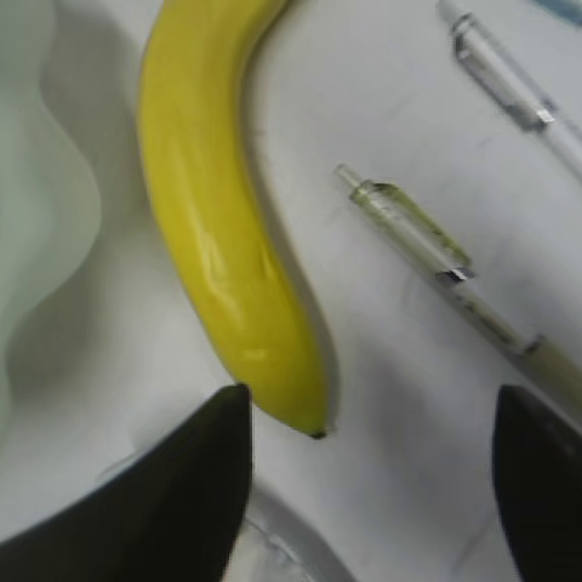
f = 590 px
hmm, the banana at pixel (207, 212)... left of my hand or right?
left
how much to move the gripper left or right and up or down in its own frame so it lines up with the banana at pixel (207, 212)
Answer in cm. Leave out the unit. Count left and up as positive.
(5.1, 2.1)
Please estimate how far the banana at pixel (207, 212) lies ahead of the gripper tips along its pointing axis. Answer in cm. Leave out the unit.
8.4
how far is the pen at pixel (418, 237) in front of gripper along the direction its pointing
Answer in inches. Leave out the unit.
4.1
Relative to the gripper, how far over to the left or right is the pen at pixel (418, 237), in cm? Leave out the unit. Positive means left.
-1.9
